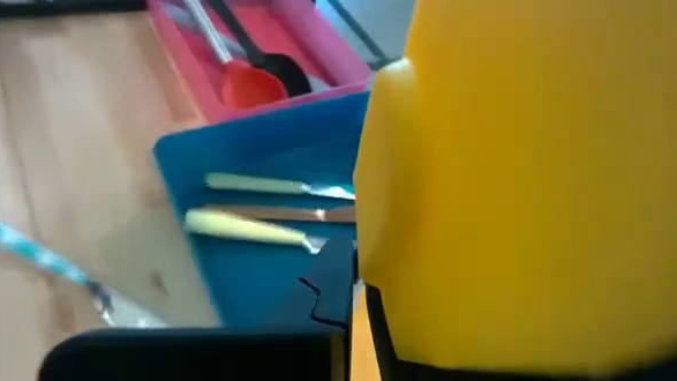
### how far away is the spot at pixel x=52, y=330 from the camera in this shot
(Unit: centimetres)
26.5 centimetres.

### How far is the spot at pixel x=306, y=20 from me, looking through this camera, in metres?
0.495 metres.

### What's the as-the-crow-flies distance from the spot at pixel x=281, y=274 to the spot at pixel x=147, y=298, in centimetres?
11.2 centimetres.

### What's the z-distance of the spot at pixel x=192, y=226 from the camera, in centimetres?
33.1 centimetres.

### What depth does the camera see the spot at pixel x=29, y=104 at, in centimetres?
35.9 centimetres.

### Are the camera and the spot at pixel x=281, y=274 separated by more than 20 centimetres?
Yes.

